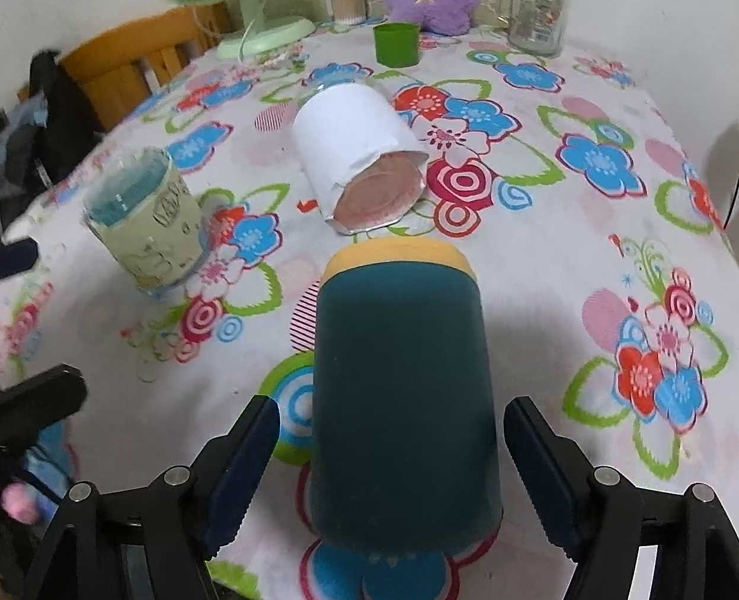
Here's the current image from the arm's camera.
(1) Which is closer: point x=469, y=370, the tabletop located at x=570, y=270? Don't guess: give NOT_FOUND if it isn't shown.
Solution: Point x=469, y=370.
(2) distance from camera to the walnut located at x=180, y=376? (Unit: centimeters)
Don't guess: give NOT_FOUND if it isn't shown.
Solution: NOT_FOUND
(3) Estimate the distance that separates point x=572, y=339 and point x=617, y=349. (Unit: centimeters)
Solution: 2.7 centimeters.
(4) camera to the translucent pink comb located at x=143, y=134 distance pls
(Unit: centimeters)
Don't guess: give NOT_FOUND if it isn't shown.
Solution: NOT_FOUND
(5) Between point x=541, y=480 and point x=328, y=274, how far is it? (Unit: centimeters)
Solution: 10.3 centimeters.
